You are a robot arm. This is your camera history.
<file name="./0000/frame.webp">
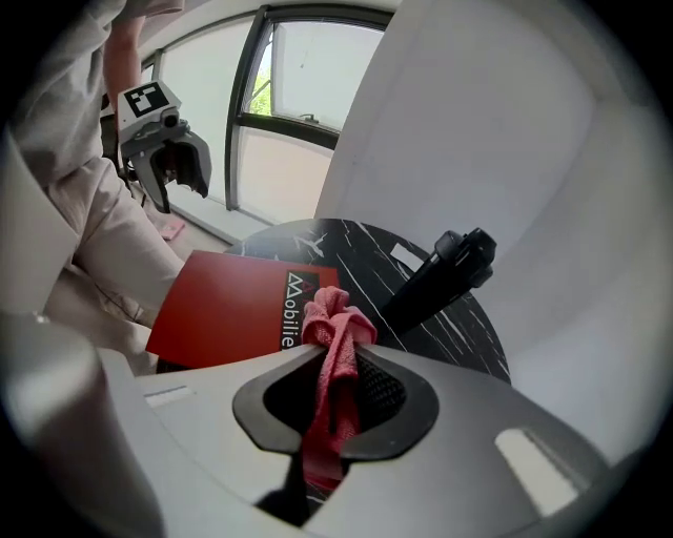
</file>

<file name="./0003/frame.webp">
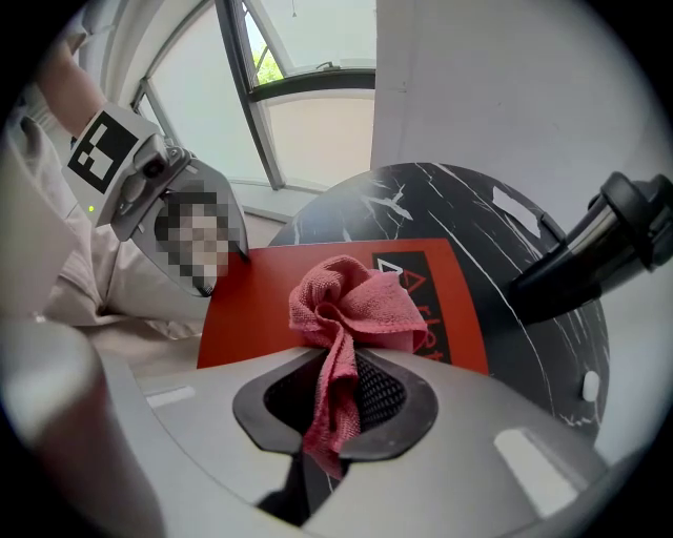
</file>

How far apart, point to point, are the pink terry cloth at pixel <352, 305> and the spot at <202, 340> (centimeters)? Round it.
15 cm
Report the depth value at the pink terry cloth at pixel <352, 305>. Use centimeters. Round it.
11 cm
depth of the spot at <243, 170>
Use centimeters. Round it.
137 cm
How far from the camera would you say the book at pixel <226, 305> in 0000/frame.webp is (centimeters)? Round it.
18 cm
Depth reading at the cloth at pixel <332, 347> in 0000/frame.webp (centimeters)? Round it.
9 cm
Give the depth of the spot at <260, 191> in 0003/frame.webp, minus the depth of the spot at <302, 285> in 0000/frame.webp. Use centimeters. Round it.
113 cm
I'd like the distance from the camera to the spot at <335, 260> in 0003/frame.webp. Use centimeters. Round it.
12 cm
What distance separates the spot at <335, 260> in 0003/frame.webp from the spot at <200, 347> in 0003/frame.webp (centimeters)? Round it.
15 cm
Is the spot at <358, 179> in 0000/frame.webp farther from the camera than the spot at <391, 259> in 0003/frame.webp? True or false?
true
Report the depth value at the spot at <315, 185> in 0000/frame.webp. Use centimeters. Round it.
106 cm
